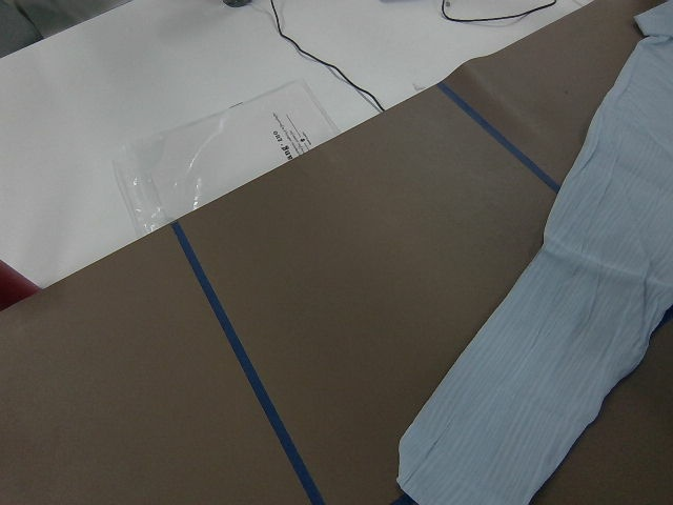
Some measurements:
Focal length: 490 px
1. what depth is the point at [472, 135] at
Depth: 24.5 inches.
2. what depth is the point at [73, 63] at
Depth: 37.7 inches.
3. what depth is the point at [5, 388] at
Depth: 20.3 inches.
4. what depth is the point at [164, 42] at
Depth: 37.9 inches.
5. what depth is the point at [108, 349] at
Depth: 20.7 inches.
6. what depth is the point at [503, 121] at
Depth: 24.8 inches.
